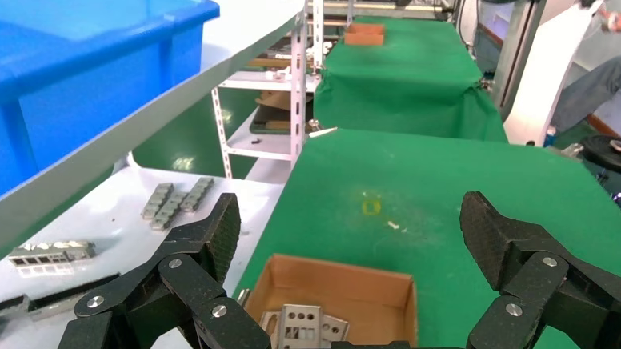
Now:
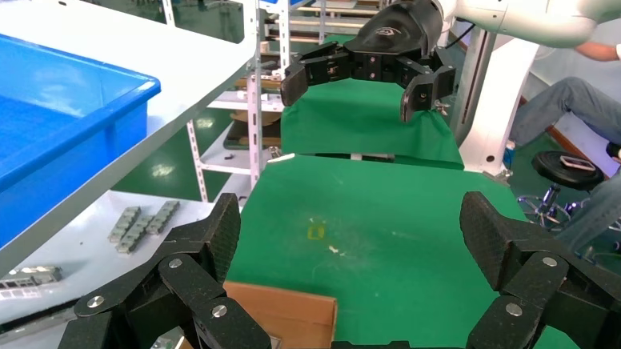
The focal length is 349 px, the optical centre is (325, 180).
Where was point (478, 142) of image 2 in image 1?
[518, 126]
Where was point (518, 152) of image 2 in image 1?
[558, 139]
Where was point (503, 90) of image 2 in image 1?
[548, 70]
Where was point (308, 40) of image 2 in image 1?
[336, 23]
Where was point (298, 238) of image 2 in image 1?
[353, 212]
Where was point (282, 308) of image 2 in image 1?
[346, 287]
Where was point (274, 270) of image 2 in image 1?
[330, 246]
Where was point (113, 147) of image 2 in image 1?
[168, 73]
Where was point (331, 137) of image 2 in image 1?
[366, 117]
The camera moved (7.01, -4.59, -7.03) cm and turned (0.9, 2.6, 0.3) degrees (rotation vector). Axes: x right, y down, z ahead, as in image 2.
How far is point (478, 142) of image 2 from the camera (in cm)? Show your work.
Match in image 1: (518, 126)
Lens distortion: small
Without the rotation = (518, 126) rotated by (-0.9, -2.6, -0.3) degrees = (497, 132)
Parallax in x = 497 - 478 = 19 px
Pixels from centre = 497 - 325 = 172 px
Depth = (focal length × move right - pixels from centre × move ahead) / parallax = (349 × 7.01 - 172 × (-7.03)) / 19 = (2446.49 - (-1209.16)) / 19 = 3655.65 / 19 = 192.4 cm
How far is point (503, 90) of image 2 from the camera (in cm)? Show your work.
Match in image 1: (548, 70)
Lens distortion: small
Without the rotation = (548, 70) rotated by (-0.9, -2.6, -0.3) degrees = (525, 78)
Parallax in x = 525 - 503 = 22 px
Pixels from centre = 525 - 325 = 200 px
Depth = (focal length × move right - pixels from centre × move ahead) / parallax = (349 × 7.01 - 200 × (-7.03)) / 22 = (2446.49 - (-1406)) / 22 = 3852.49 / 22 = 175.1 cm
